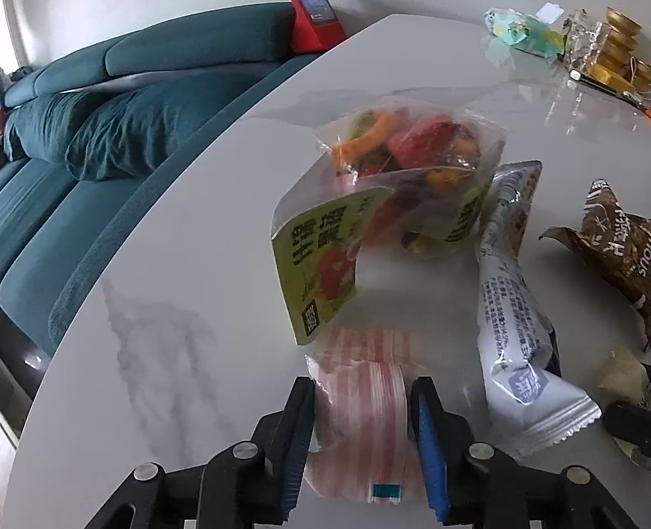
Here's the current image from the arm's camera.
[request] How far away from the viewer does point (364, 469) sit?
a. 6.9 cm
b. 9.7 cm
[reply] b.
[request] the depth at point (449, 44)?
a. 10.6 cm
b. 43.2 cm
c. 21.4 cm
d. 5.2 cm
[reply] b.
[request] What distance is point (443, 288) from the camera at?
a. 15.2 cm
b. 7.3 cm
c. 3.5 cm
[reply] a.
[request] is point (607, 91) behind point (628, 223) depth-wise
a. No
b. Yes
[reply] b.
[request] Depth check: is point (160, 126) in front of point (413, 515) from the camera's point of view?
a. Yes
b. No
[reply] b.
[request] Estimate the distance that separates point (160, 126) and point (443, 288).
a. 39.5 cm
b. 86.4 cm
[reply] b.
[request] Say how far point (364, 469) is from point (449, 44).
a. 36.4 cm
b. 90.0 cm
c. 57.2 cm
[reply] c.
